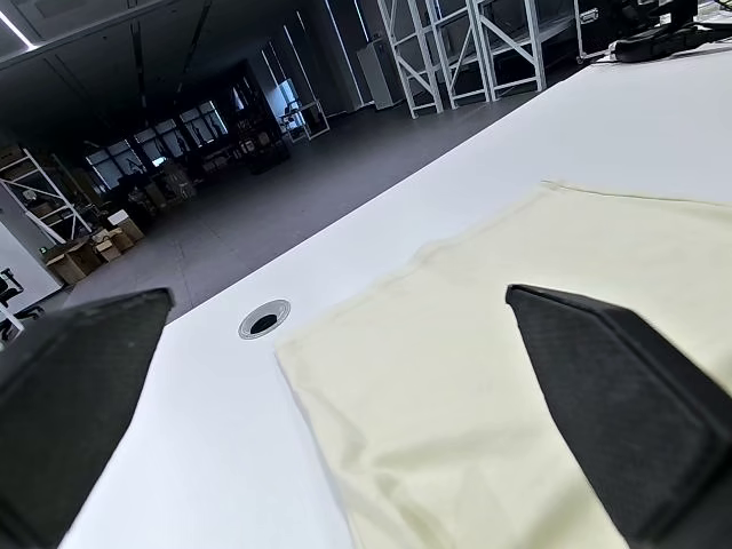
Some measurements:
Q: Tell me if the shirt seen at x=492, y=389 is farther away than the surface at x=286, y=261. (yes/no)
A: No.
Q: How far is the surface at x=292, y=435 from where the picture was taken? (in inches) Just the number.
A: 9.6
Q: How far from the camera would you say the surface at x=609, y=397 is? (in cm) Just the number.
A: 6.0
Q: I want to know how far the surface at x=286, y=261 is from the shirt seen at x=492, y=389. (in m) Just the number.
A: 0.360
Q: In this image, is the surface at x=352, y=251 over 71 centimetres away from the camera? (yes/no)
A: No.
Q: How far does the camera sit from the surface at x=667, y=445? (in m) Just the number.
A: 0.048
